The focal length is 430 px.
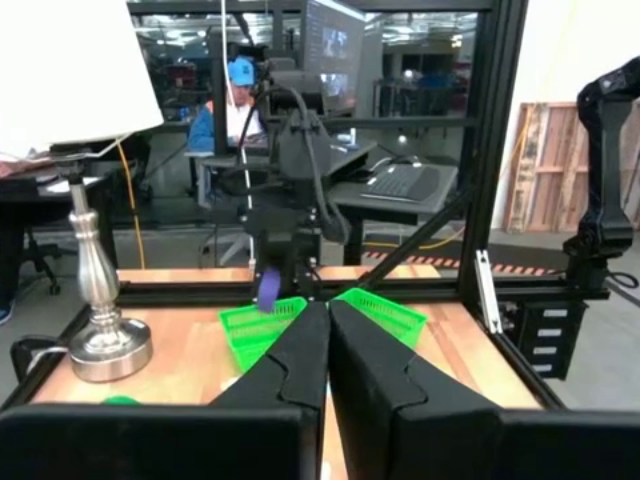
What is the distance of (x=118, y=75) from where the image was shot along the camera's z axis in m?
0.497

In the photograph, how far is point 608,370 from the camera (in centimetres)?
214.5

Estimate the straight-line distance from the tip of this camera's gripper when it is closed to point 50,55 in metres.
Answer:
0.501

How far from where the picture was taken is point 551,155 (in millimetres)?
3676

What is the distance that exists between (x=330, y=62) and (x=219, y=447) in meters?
1.580

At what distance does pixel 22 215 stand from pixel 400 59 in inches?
117.05

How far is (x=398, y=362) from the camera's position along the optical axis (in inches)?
2.86

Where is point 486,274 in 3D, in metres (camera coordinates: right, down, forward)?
(0.312, 0.065, 0.845)

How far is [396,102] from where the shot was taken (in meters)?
3.670

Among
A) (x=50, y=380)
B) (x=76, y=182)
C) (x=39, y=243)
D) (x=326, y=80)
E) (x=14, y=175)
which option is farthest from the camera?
(x=39, y=243)

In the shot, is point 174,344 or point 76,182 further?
point 174,344

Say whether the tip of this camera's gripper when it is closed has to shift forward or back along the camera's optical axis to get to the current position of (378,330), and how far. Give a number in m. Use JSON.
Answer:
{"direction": "back", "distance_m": 0.023}

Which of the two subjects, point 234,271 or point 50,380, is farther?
point 234,271

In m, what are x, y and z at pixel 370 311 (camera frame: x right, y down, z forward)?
(0.087, 0.127, 0.780)

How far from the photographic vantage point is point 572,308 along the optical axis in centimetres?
91.2

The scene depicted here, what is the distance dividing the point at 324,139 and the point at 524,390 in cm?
47.8

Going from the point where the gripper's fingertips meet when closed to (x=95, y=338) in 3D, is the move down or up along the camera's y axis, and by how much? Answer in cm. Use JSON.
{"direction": "down", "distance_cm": 13.3}

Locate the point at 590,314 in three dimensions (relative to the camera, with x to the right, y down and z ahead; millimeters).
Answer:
(1565, 432, 2635)

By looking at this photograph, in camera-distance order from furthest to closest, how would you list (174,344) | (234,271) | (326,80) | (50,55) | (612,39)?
(612,39), (326,80), (234,271), (174,344), (50,55)

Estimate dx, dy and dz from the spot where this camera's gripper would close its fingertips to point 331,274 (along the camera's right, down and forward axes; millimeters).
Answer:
(23, 59, 909)

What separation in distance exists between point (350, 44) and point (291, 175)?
52.47 inches

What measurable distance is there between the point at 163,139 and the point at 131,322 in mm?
3468

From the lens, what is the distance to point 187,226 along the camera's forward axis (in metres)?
3.724

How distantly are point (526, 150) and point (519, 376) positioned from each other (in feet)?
11.096

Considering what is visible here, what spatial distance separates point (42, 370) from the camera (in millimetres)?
625

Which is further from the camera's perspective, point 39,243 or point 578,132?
point 578,132

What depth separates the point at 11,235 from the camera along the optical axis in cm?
218.0
